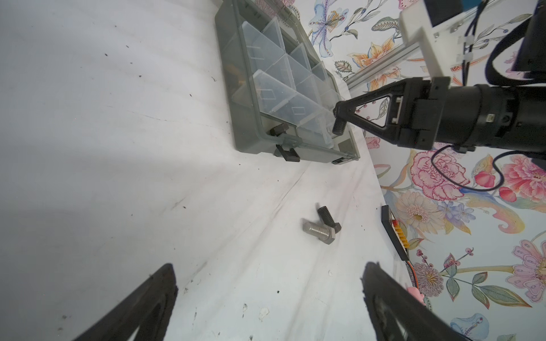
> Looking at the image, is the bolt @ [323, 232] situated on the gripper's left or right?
right
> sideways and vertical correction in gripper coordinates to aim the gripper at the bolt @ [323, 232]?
right by 3.0 in and down by 4.5 in
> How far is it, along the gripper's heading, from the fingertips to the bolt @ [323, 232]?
5.6 in
